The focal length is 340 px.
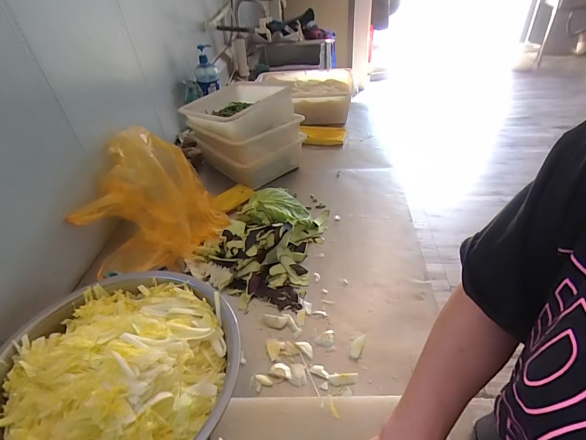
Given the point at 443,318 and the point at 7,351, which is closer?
the point at 443,318

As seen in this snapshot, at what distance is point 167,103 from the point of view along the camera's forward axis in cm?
117.6

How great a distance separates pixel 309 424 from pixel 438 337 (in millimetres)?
262

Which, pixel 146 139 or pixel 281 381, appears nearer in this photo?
pixel 281 381

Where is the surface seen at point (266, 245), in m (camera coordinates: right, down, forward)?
(-0.060, 0.057, 0.772)

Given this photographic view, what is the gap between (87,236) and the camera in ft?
2.646

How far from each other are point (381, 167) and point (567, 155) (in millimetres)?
812

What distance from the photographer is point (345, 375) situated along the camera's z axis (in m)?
0.577

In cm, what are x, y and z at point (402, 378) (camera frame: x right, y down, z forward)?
(18.2, 26.3, 56.9)

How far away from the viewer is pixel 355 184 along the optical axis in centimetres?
100.6

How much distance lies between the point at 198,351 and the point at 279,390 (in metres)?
0.150

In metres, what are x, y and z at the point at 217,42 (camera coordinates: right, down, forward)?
(-0.330, -0.770, 1.492)

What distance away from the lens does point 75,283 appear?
79.8 cm

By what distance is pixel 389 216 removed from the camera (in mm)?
896

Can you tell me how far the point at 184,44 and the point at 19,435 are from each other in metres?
1.156

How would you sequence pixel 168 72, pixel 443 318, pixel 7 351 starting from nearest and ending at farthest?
pixel 443 318 < pixel 7 351 < pixel 168 72

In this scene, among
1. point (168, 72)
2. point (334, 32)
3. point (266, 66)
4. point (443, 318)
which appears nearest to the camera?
point (443, 318)

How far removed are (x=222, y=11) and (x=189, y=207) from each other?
1038mm

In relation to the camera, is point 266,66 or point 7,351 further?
point 266,66

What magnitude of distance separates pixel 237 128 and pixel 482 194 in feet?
6.049

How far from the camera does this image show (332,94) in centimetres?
121.1

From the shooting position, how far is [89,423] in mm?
447

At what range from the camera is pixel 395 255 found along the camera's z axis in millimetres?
786
